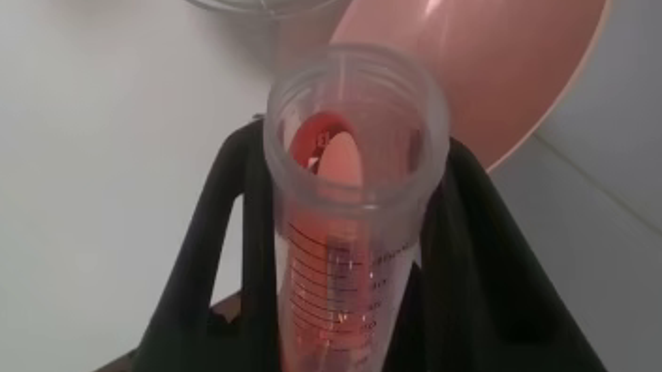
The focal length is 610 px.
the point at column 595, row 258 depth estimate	46.9 centimeters
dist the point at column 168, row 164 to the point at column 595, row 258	33.5 centimeters
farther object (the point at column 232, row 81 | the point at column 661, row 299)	The point at column 661, row 299
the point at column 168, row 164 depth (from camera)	28.7 centimeters
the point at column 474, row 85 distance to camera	30.9 centimeters
